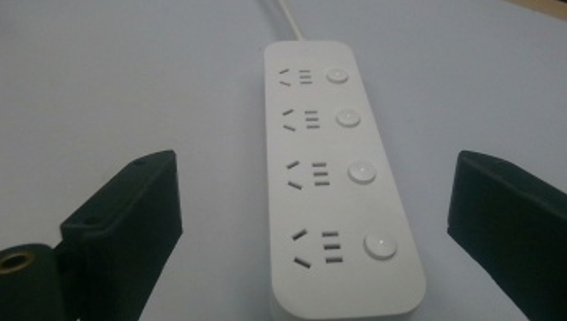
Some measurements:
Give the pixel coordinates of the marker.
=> marker not visible
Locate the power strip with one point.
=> (338, 179)
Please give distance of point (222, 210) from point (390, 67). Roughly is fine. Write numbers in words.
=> twenty centimetres
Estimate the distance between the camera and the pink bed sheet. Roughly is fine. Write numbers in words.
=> not in the image
